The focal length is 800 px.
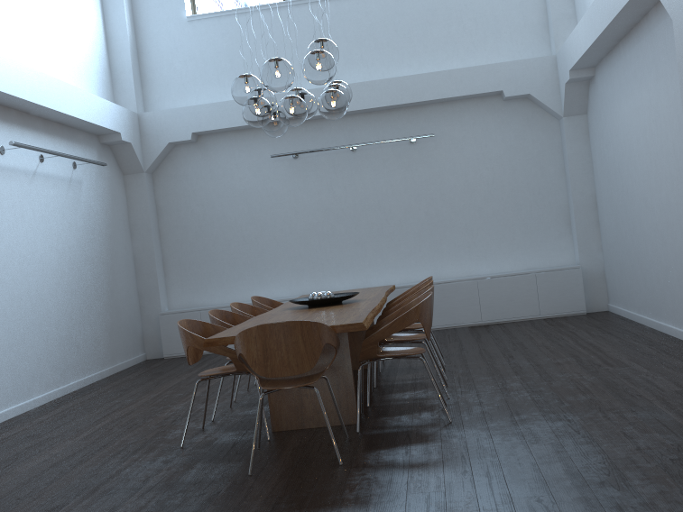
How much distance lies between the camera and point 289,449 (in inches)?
194

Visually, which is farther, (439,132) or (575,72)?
(439,132)

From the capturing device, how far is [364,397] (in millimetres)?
6320

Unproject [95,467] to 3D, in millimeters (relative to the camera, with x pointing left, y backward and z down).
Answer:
(1562, -5067, 1342)

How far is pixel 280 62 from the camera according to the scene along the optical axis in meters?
5.48

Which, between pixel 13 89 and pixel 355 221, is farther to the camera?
pixel 355 221

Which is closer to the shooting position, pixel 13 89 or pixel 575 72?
pixel 13 89

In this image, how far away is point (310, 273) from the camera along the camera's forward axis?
36.1 ft

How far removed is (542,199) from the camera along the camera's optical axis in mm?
10643

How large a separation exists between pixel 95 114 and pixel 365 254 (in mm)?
3914

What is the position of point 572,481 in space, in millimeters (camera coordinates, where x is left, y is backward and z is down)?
(-1066, -3684, 1043)

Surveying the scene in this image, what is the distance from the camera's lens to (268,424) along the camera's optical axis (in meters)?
5.76

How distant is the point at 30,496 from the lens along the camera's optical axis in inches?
179

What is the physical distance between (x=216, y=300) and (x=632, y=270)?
18.0 ft

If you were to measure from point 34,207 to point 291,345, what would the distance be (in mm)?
4937

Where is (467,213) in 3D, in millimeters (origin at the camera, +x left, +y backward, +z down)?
(-1697, -10750, -575)

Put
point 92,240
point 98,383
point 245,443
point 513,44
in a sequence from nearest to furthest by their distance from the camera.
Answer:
point 245,443 < point 98,383 < point 92,240 < point 513,44

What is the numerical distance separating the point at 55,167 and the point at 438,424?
18.9 ft

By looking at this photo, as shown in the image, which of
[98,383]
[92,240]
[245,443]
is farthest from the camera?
[92,240]

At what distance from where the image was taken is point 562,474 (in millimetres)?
3807

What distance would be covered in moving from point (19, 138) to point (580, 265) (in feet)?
22.2

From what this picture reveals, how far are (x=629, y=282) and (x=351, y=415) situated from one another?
4.92m

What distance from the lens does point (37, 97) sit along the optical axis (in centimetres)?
802
